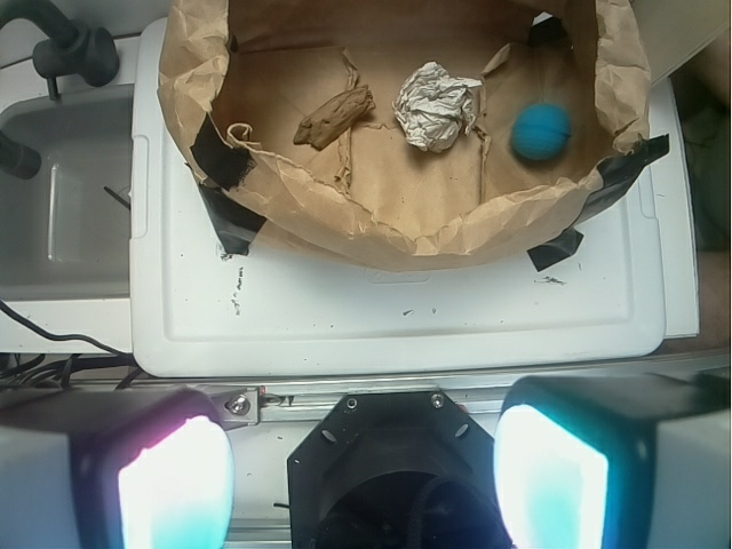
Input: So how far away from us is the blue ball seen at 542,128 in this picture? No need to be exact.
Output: 10 in
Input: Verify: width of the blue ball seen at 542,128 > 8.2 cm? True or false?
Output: false
